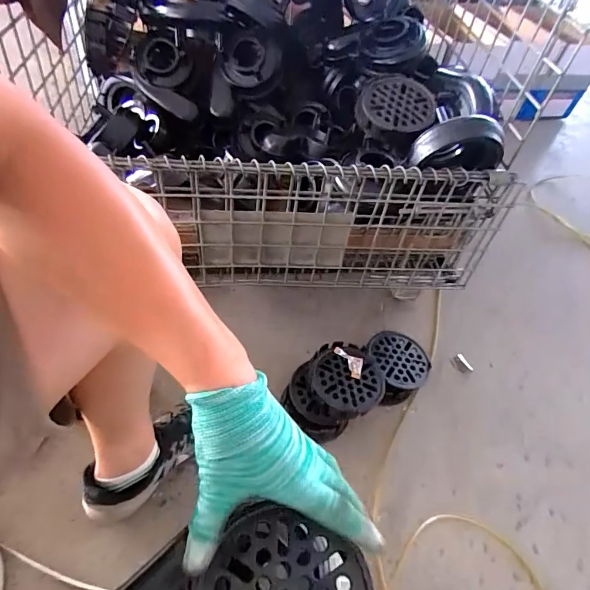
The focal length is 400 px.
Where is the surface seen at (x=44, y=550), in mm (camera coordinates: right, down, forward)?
(-380, 388, 608)

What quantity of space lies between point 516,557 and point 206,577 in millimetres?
591

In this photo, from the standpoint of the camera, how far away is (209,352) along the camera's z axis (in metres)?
0.303

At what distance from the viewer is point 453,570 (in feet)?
2.119

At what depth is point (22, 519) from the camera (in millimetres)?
626

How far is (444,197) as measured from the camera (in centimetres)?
64.4

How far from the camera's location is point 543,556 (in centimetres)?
65.3

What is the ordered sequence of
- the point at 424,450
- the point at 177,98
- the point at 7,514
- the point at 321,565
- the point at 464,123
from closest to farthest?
the point at 321,565 → the point at 464,123 → the point at 7,514 → the point at 424,450 → the point at 177,98

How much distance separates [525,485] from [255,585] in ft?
2.012

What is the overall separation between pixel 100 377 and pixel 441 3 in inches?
41.88

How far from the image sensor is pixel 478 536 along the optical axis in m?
0.673

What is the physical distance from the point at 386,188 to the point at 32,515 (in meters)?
0.752

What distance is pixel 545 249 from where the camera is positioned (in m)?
0.973

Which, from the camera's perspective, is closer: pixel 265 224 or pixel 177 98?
pixel 265 224

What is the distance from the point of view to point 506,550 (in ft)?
2.161

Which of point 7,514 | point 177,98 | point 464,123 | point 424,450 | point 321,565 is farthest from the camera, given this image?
point 177,98

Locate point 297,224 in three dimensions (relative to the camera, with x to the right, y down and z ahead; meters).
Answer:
(0.004, -0.114, 0.646)

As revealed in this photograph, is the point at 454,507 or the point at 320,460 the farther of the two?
the point at 454,507

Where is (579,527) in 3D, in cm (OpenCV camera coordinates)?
(48.4, 39.5, 68.2)

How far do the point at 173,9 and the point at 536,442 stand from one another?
1084 mm

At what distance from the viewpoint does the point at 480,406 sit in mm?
810

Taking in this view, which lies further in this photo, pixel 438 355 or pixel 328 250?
pixel 438 355

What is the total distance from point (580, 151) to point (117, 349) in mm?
1735
